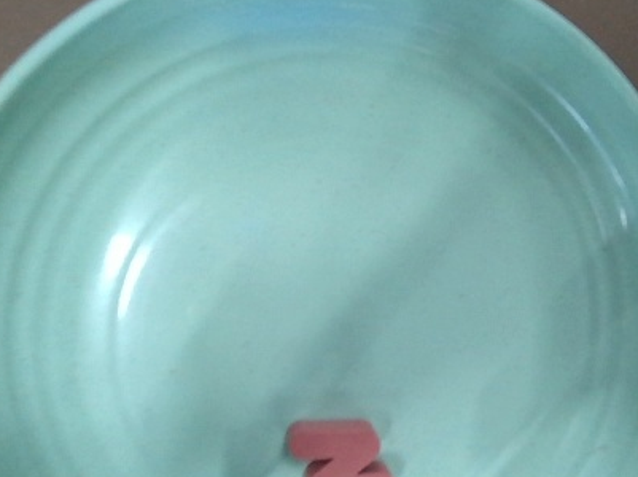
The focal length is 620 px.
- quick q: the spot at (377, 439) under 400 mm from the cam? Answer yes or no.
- yes
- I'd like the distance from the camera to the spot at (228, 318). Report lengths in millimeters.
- ~165 mm
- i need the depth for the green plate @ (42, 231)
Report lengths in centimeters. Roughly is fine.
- ~15 cm
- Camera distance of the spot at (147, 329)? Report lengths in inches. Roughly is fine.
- ~6 in
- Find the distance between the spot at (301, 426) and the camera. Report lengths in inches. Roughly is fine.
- ~7 in
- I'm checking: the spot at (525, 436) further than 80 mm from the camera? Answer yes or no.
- yes
